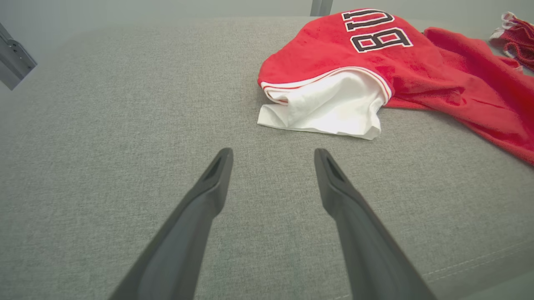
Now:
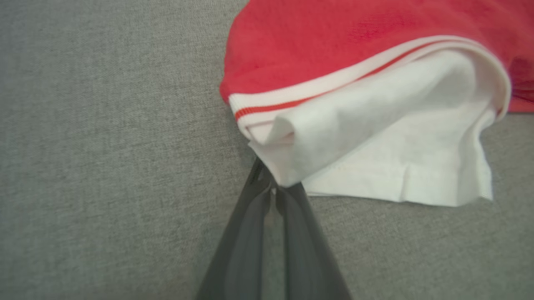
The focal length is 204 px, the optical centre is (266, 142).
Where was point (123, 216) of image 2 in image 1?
[207, 130]
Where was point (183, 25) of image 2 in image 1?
[238, 67]
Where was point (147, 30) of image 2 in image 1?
[222, 68]
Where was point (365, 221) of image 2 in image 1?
[316, 143]
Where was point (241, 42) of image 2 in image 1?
[265, 68]
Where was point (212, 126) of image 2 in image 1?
[248, 102]
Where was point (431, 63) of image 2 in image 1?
[338, 75]
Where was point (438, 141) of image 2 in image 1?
[354, 113]
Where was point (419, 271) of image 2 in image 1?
[344, 168]
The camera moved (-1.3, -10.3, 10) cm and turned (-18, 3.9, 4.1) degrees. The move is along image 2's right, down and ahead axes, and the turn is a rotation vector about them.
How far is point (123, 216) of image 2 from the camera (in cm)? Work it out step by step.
In image 1: (207, 130)
Lens distortion: small
Corrected for the turn = (207, 130) rotated by (18, -3.9, -4.1) degrees = (184, 66)
Parallax in y = 66 − 216 = -150 px
Pixels from centre = 66 − 142 = -76 px
Depth = (focal length × move down − pixels from centre × move ahead) ÷ parallax = (204 × (-10.3) − (-76) × 10) ÷ (-150) = (-2101.2 − (-760)) ÷ (-150) = -1341.2 ÷ (-150) = 8.9 cm
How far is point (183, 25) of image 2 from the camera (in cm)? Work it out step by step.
In image 1: (238, 67)
Lens distortion: small
Corrected for the turn = (238, 67) rotated by (18, -3.9, -4.1) degrees = (208, -17)
Parallax in y = -17 − 25 = -42 px
Pixels from centre = -17 − 142 = -159 px
Depth = (focal length × move down − pixels from centre × move ahead) ÷ parallax = (204 × (-10.3) − (-159) × 10) ÷ (-42) = (-2101.2 − (-1590)) ÷ (-42) = -511.2 ÷ (-42) = 12.2 cm
